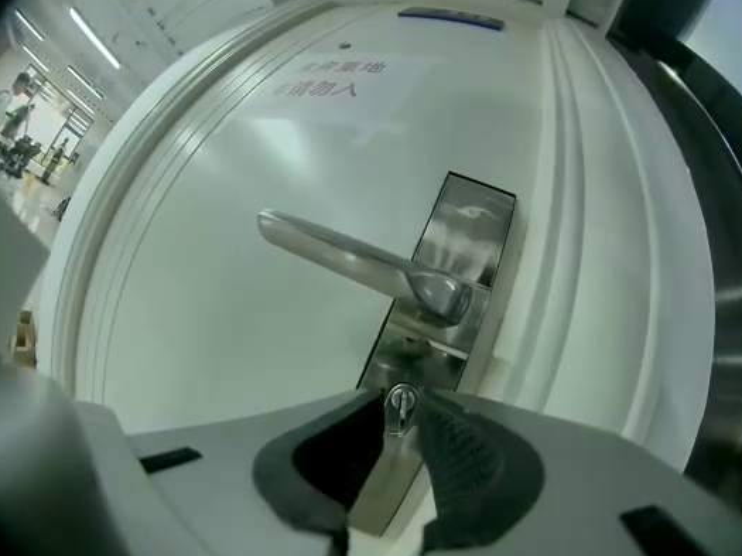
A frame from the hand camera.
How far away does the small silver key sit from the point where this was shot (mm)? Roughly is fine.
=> 144 mm
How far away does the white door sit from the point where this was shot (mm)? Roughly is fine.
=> 182 mm
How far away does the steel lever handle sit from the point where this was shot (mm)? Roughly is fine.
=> 106 mm
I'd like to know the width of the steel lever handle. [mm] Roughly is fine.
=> 20 mm
